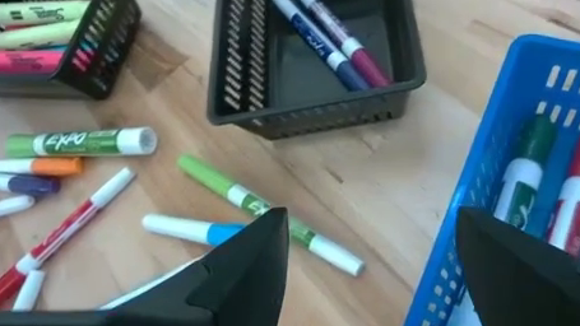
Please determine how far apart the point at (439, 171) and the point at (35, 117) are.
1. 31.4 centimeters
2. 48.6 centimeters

1

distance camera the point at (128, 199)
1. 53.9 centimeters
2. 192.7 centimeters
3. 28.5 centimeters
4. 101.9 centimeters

3

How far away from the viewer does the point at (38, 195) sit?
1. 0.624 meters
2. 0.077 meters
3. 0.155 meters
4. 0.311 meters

4

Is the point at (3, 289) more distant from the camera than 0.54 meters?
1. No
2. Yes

1

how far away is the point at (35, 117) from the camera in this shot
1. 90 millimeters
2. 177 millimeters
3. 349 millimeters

3

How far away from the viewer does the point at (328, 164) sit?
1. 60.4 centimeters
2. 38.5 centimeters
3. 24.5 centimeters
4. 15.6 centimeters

3

